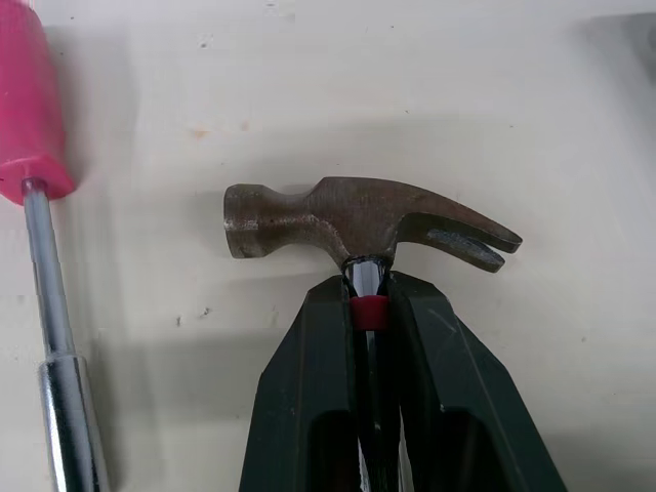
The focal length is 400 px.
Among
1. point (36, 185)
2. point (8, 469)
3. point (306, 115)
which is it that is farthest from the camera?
point (306, 115)

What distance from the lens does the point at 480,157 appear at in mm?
121

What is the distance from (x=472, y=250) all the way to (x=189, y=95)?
0.105 m

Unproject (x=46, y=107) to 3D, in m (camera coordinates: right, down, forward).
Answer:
(-0.083, -0.042, 0.115)

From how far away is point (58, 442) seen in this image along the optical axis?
0.281ft

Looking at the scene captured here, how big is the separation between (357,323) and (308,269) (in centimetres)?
2.3

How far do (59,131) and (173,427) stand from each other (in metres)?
0.093

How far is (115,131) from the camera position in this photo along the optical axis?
12.8 cm

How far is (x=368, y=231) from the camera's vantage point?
97 mm

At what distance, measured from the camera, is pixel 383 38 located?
149 mm

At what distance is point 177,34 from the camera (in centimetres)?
15.1

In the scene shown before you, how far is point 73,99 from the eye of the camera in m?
0.135

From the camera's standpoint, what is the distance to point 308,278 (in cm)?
10.4

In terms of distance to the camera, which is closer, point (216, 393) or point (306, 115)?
point (216, 393)

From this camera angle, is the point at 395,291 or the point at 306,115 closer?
the point at 395,291

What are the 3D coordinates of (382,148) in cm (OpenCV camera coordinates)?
(1.6, -3.2, 12.3)

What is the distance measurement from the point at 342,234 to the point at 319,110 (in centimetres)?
5.5

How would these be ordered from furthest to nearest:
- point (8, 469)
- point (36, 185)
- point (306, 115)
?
point (306, 115) > point (36, 185) > point (8, 469)

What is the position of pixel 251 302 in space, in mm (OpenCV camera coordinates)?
(-20, 13, 102)

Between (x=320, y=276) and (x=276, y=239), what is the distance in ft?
0.048

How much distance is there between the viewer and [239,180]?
118 mm

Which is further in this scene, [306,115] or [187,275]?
[306,115]

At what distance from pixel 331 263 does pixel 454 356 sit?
4.6cm
